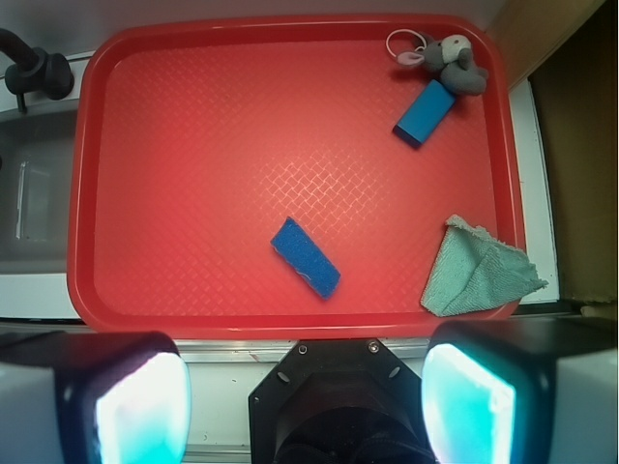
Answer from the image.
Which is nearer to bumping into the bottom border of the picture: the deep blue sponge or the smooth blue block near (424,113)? the deep blue sponge
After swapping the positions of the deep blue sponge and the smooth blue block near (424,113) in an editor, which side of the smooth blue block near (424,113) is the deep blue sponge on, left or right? right
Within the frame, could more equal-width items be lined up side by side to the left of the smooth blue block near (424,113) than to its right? yes
